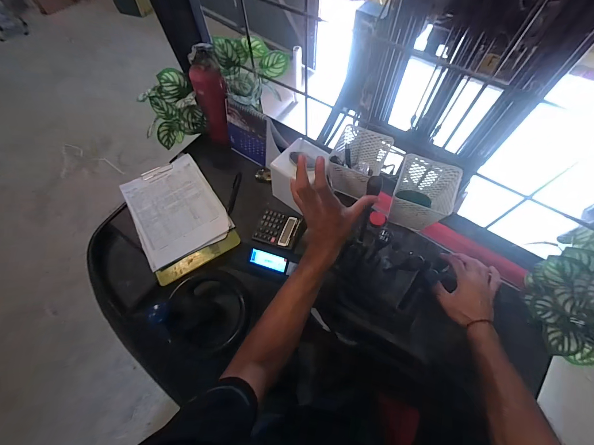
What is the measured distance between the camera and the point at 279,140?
0.747 meters

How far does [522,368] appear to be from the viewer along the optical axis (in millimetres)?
533

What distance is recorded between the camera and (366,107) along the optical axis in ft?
5.542

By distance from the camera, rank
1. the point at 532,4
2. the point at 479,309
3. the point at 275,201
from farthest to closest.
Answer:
the point at 532,4
the point at 275,201
the point at 479,309

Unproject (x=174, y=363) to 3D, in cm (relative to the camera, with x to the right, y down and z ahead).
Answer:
(-27.6, 31.8, 61.3)

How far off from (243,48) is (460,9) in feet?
3.764

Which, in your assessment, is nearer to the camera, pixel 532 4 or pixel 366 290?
pixel 366 290

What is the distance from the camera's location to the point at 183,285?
0.683 metres

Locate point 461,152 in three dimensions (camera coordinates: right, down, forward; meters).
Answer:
(0.932, -0.399, 1.550)

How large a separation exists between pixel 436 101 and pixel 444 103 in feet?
0.152

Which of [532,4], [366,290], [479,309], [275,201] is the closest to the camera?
[479,309]

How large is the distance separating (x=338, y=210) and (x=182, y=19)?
62.5cm

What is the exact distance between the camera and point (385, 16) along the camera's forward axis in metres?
1.301

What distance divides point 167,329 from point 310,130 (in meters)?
2.323

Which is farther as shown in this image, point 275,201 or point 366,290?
point 275,201

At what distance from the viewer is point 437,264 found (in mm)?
650

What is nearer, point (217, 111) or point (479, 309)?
point (479, 309)

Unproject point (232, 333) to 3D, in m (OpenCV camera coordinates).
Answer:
(-0.157, 0.268, 0.659)

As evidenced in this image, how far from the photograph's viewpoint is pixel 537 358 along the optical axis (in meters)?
0.525

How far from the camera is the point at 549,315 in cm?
52.0

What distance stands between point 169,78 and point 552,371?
2.901m

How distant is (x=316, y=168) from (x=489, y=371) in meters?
0.436

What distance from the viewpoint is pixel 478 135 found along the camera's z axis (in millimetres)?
1454
